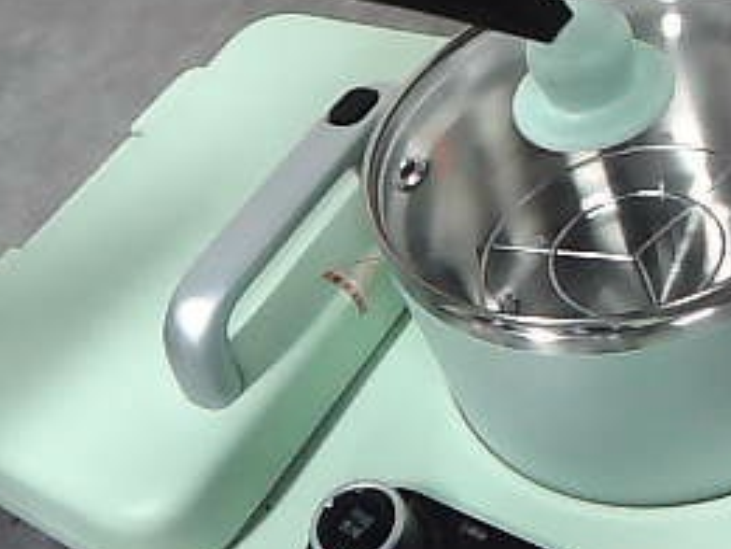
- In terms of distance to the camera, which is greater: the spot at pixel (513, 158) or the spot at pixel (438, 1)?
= spot at pixel (513, 158)
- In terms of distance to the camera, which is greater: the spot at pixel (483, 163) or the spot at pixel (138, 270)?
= spot at pixel (138, 270)
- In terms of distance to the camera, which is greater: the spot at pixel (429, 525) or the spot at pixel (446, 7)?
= spot at pixel (429, 525)
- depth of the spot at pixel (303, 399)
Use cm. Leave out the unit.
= 45.7
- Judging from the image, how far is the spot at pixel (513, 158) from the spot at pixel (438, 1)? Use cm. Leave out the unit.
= 8.4
